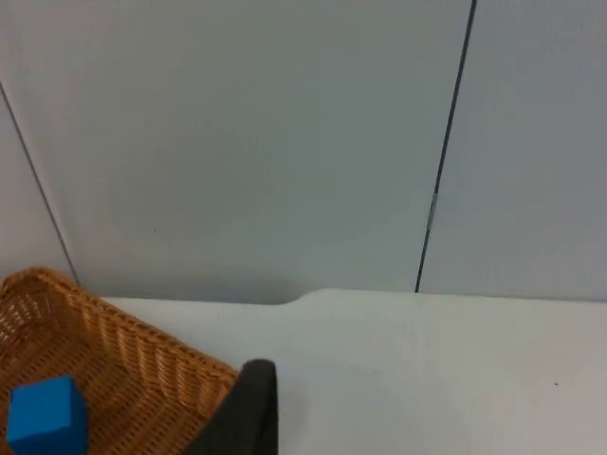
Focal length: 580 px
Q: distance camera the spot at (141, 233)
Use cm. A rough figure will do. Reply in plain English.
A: The camera depth at the spot at (141, 233) is 64 cm.
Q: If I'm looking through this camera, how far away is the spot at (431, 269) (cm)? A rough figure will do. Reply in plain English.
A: Relative to the camera, the spot at (431, 269) sits at a depth of 64 cm.
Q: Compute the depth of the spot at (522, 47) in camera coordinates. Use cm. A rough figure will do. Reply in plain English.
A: The image puts the spot at (522, 47) at a depth of 46 cm.
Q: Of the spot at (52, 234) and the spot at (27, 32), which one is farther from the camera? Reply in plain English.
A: Between the spot at (27, 32) and the spot at (52, 234), the one lying at greater depth is the spot at (52, 234).
